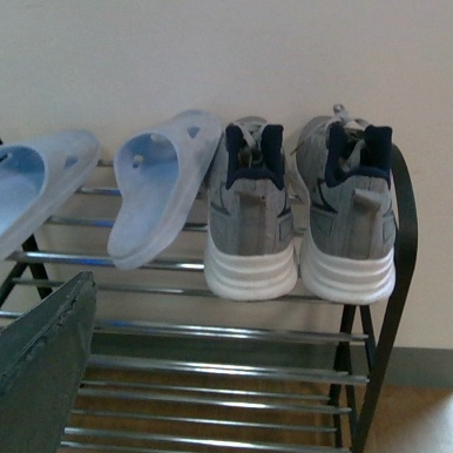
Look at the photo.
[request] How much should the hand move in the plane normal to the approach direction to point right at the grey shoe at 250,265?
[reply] left by 1.0 cm, down by 17.5 cm
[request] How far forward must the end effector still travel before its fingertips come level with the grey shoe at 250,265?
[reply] 21.7 cm
